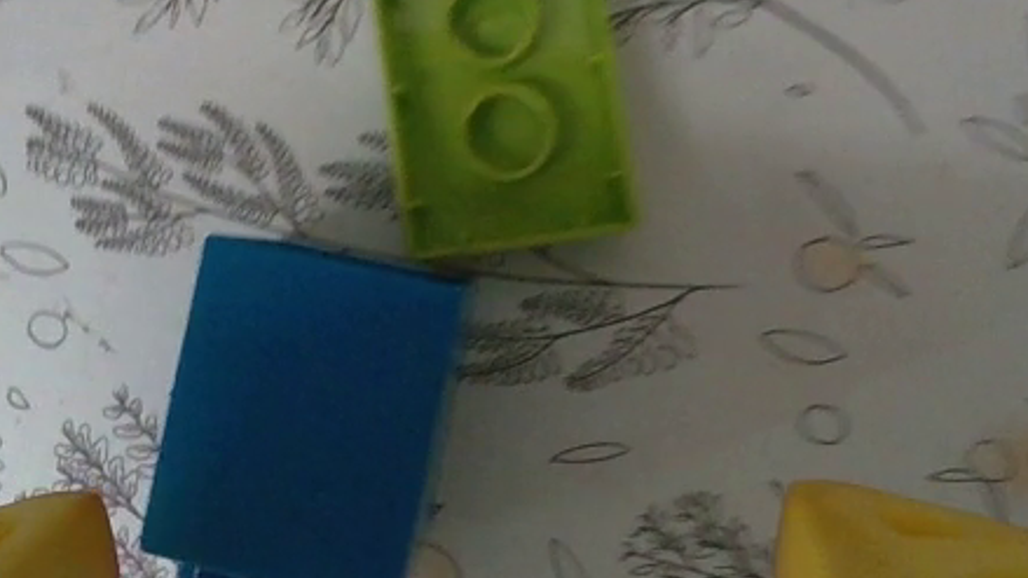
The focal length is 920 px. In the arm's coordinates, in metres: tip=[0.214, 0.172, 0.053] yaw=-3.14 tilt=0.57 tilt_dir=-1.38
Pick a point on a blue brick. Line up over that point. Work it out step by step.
Blue brick: pixel (300, 427)
Where the gripper would land: (477, 466)
Error right in the image ~ -0.018 m
Error up in the image ~ 0.010 m
Image right, in the arm's axes = (cos(yaw), sin(yaw)) = (cos(-3.14), sin(-3.14)) = (-1.000, -0.002)
Image up, in the arm's axes = (-sin(yaw), cos(yaw)) = (0.002, -1.000)
Move = error right * image right + error up * image up = -0.018 * (-1.000, -0.002) + 0.010 * (0.002, -1.000) = (0.018, -0.010) m
Goal = tip + move = (0.214, 0.172) + (0.018, -0.010) = (0.232, 0.162) m
Distance to move = sqrt(0.018**2 + (-0.010)**2) = 0.021 m
Lined up to begin with (within 0.02 m)? 0.021 >= 0.02, so no
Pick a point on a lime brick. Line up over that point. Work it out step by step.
Lime brick: pixel (492, 15)
Where the gripper would land: (477, 466)
Error right in the image ~ 0.004 m
Error up in the image ~ 0.064 m
Image right, in the arm's axes = (cos(yaw), sin(yaw)) = (cos(-3.14), sin(-3.14)) = (-1.000, -0.002)
Image up, in the arm's axes = (-sin(yaw), cos(yaw)) = (0.002, -1.000)
Move = error right * image right + error up * image up = 0.004 * (-1.000, -0.002) + 0.064 * (0.002, -1.000) = (-0.004, -0.064) m
Goal = tip + move = (0.214, 0.172) + (-0.004, -0.064) = (0.210, 0.108) m
Distance to move = sqrt((-0.004)**2 + (-0.064)**2) = 0.064 m
Lined up to begin with (within 0.02 m)? 0.064 >= 0.02, so no
